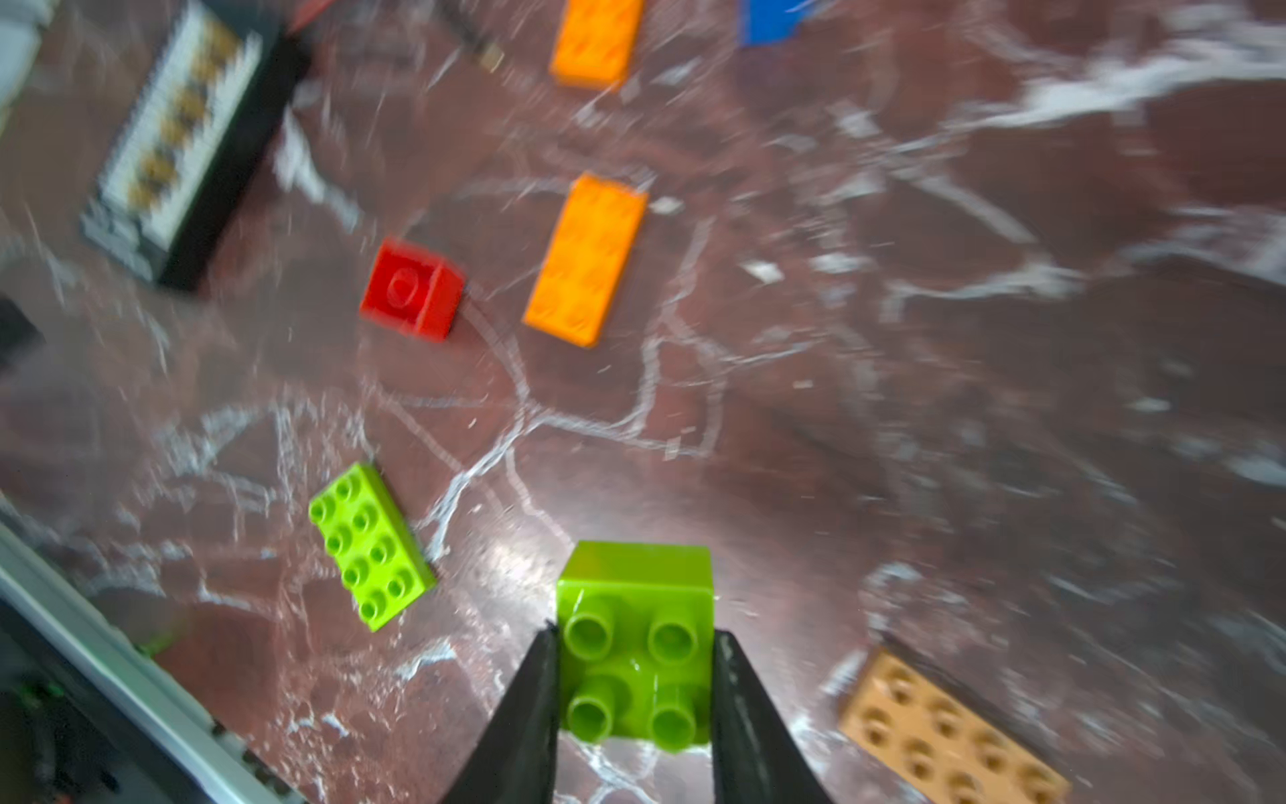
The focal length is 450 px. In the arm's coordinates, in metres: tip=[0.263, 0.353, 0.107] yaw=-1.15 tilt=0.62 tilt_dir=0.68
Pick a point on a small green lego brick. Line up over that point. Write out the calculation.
Small green lego brick: pixel (636, 593)
Spot straight below the gripper: (635, 652)
Offset right in the image ≈ 0.002 m
Offset up in the image ≈ 0.013 m
Image right, in the arm's axes = (cos(yaw), sin(yaw)) = (cos(-1.15), sin(-1.15)) = (0.408, -0.913)
Image up, in the arm's axes = (-sin(yaw), cos(yaw)) = (0.913, 0.408)
Move = offset right × image right + offset up × image up = 0.002 × (0.408, -0.913) + 0.013 × (0.913, 0.408) = (0.013, 0.003) m
Target = tip + move = (0.263, 0.353) + (0.013, 0.003) = (0.276, 0.356) m
Length of the move = √(0.013² + 0.003²) = 0.013 m
Already lined up (within 0.02 m)? 0.013 < 0.02, so yes
